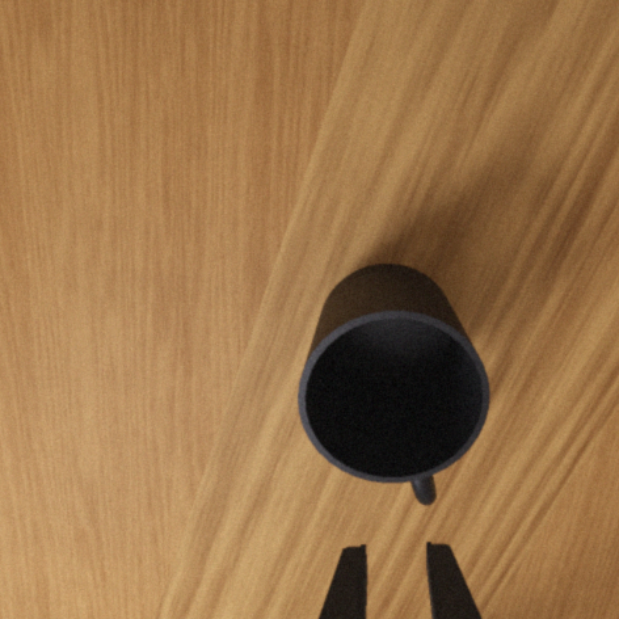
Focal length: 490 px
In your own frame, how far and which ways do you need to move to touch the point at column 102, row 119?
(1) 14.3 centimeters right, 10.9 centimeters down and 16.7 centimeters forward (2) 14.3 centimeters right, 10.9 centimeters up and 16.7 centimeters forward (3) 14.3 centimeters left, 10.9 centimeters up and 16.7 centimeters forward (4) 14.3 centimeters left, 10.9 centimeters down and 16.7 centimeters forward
(3)

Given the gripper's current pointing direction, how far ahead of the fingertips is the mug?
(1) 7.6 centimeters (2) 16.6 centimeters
(2)

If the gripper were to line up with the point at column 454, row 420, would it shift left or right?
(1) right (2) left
(1)

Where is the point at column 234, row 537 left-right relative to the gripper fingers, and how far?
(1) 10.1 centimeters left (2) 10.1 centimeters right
(1)

